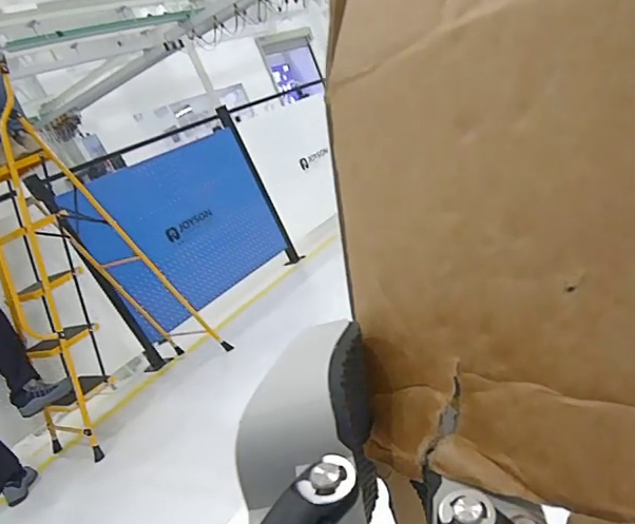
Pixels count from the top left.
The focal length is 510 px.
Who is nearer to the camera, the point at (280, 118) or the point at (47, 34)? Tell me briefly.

The point at (280, 118) is closer.

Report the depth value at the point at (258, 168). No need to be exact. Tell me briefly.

The point at (258, 168) sits about 13 ft away.

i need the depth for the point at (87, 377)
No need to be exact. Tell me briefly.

Roughly 9 ft from the viewpoint.

